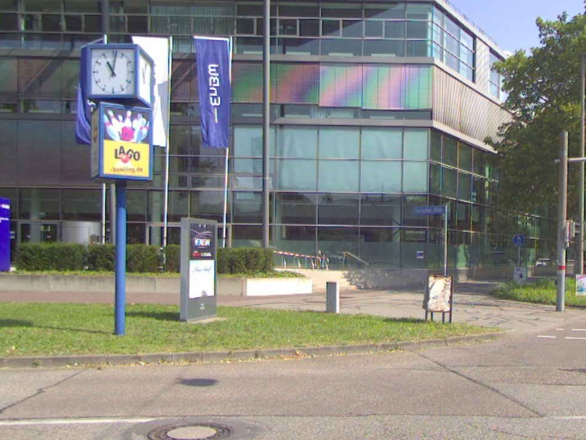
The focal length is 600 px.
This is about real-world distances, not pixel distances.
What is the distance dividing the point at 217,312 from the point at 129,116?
19.3 ft

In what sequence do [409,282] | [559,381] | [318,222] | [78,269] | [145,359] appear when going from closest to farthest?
[559,381] → [145,359] → [78,269] → [409,282] → [318,222]

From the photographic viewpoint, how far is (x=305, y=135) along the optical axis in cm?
3706

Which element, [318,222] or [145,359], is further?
[318,222]

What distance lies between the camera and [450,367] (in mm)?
9396

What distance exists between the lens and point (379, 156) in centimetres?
3639

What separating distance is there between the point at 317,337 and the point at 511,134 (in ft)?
73.6

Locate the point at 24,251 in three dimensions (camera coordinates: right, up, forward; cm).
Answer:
(-1072, -126, 2445)

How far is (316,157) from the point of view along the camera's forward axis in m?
36.7

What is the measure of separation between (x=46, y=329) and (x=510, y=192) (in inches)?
1029

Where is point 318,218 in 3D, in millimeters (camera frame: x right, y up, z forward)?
(1579, 76, 36580)

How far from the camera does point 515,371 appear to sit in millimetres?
8901

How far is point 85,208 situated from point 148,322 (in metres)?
33.1

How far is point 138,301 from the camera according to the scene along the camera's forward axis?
18732mm

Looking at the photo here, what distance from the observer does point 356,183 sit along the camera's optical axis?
3646 centimetres

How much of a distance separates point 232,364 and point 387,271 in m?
25.3

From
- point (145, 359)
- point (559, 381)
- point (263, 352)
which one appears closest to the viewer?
point (559, 381)

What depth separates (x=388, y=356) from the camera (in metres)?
10.5

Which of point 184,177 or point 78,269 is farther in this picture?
point 184,177

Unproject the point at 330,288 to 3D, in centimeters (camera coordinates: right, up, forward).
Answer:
(106, -186, 1662)

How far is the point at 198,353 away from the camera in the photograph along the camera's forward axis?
399 inches

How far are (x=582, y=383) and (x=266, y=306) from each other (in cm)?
1018

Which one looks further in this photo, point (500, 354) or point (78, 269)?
point (78, 269)
